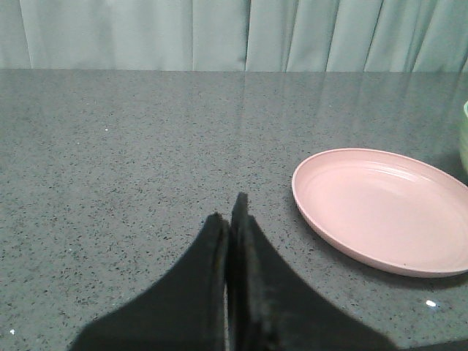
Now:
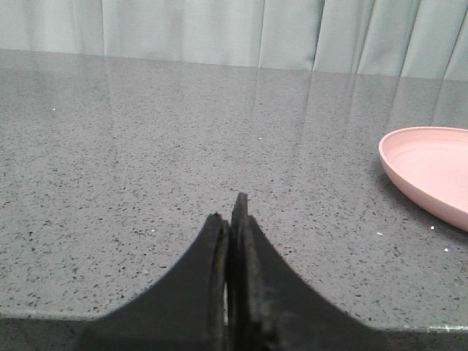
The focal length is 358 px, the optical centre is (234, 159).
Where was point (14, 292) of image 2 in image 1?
out of view
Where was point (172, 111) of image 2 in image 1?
[109, 141]
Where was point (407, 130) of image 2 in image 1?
[320, 153]
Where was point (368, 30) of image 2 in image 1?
[294, 30]
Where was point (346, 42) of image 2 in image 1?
[275, 43]
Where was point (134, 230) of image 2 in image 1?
[79, 295]
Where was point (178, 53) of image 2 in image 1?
[110, 61]
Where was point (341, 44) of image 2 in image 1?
[270, 44]
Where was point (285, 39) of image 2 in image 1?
[216, 42]
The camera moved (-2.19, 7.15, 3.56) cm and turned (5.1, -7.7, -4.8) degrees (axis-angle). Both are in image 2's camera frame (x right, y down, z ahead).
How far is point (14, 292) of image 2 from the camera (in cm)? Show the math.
Same point in image 1: out of view, so can't triangulate
Estimated depth ≈ 19.2 cm
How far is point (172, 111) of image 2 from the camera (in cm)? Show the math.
Same point in image 1: (109, 141)
Lens distortion: small
Without the rotation = (109, 141) rotated by (-5.1, 7.7, 4.8) degrees = (162, 165)
Disparity in y = 165 - 111 = 54 px
Pixels from centre = 165 - 159 = 6 px
Depth = (focal length · move down - pixels from centre · move ahead) / disparity = (358 · 7.15 - 6 · 3.56) / 54 = (2559.7 - 21.36) / 54 = 2538.34 / 54 = 47.0 cm
